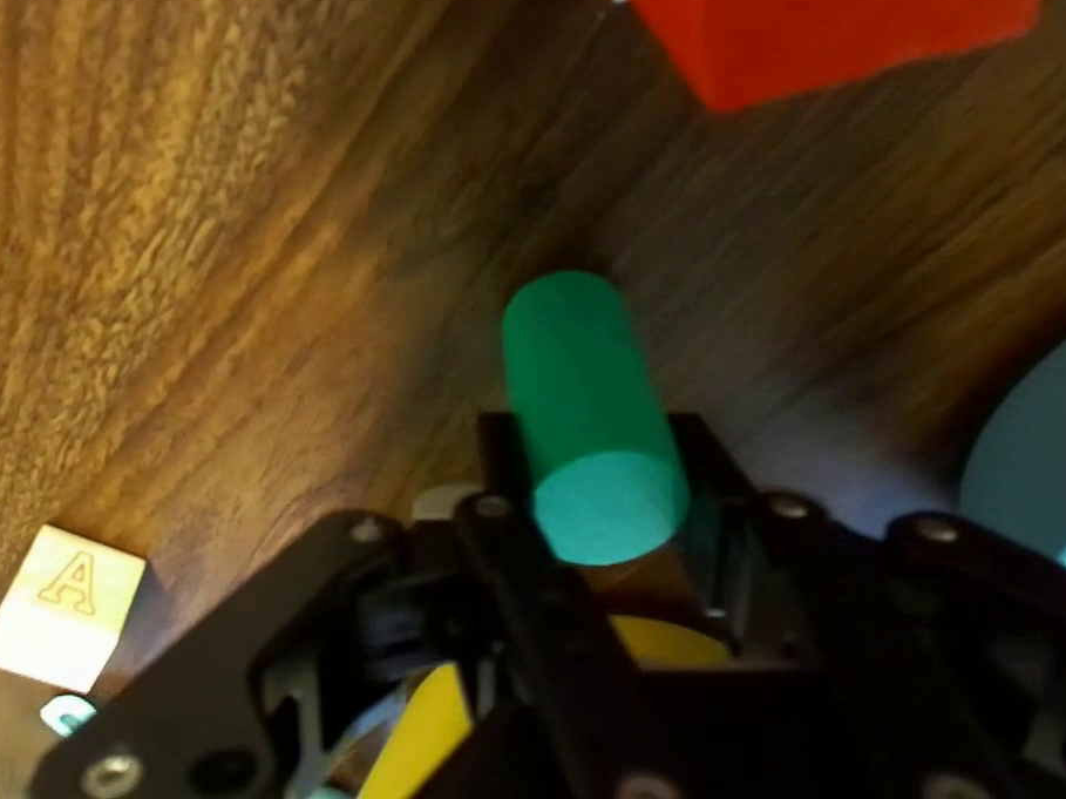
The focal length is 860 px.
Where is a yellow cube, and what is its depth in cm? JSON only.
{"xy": [61, 610], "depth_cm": 22.8}
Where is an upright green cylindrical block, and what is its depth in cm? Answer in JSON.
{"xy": [574, 359], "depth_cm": 16.0}
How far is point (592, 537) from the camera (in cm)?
14.8
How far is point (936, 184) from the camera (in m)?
0.181
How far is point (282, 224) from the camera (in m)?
0.187
